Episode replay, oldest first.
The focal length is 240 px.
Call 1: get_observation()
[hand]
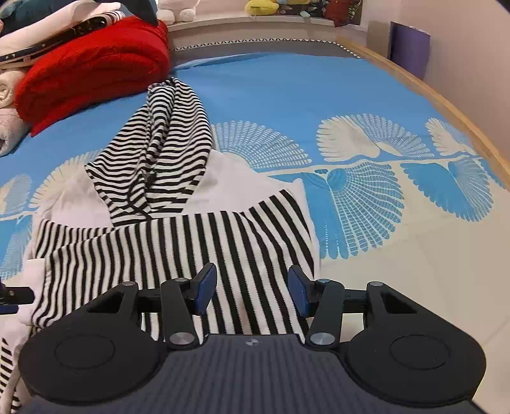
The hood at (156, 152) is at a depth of 395 mm.
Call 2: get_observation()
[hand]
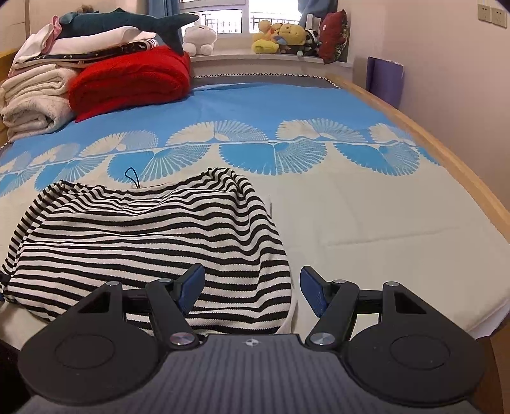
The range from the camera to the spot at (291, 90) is 1022 mm.
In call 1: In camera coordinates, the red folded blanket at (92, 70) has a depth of 493 mm.
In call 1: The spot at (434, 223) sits 296 mm from the camera.
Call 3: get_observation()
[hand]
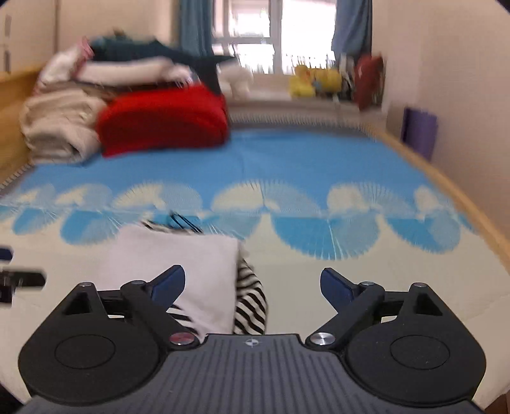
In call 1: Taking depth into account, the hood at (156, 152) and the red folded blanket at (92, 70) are 452 mm apart.
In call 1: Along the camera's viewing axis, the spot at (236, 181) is 351 mm out.
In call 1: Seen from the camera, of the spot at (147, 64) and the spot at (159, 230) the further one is the spot at (147, 64).
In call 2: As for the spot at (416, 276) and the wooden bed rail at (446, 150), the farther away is the wooden bed rail at (446, 150).
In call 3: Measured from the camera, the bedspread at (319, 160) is 874 mm away.
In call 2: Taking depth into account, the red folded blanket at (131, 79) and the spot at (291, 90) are 735 mm apart.
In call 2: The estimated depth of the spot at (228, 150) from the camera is 570 mm.
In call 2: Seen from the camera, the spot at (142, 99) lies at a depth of 894 mm.
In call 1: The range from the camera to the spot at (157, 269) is 261 mm.
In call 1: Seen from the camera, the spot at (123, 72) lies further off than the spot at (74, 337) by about 500 mm.
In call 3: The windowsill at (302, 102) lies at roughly 1326 mm from the camera.
